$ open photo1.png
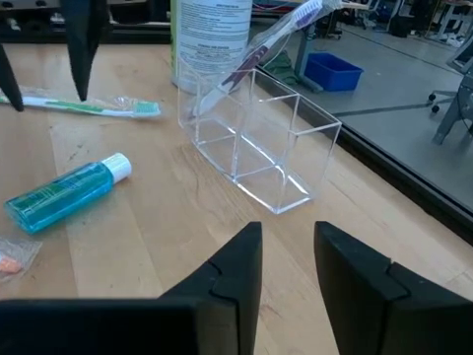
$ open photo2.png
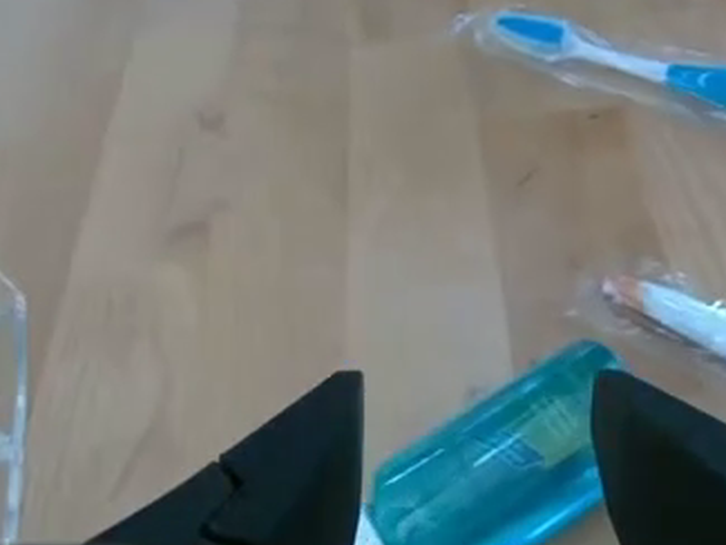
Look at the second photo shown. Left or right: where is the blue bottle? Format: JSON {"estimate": "right"}
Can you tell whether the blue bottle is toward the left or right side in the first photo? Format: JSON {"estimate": "left"}
